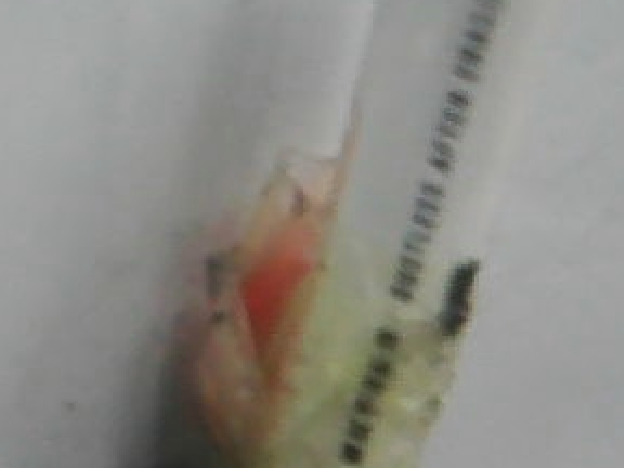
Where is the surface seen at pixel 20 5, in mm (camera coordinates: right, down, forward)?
(-24, -19, 89)

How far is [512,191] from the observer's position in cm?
13.2

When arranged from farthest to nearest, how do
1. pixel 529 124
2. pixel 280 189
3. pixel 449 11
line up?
pixel 529 124
pixel 280 189
pixel 449 11

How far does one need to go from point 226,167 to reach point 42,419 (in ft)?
0.11

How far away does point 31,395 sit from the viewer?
10.8 cm

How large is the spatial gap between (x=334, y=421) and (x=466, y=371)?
2.27 inches

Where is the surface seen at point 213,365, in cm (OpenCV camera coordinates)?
(-1.0, 1.3, 10.7)

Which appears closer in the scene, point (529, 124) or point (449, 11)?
point (449, 11)

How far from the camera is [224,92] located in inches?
4.09

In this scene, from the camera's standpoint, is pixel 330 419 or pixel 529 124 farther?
pixel 529 124

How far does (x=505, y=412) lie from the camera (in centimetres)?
15.3

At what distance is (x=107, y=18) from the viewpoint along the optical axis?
9.4cm

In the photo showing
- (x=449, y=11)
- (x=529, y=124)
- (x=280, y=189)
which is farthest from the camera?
(x=529, y=124)

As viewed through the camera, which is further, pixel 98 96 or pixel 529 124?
pixel 529 124

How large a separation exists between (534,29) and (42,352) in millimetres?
56

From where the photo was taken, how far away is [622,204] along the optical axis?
0.476 feet

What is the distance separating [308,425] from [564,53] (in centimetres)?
5.9

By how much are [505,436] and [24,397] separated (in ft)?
0.25

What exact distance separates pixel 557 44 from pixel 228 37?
43 millimetres

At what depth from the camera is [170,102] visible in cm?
10.1

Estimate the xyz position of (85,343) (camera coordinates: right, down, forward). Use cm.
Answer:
(-2.3, 1.1, 10.8)

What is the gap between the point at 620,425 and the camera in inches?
6.75

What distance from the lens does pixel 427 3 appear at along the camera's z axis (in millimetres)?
84
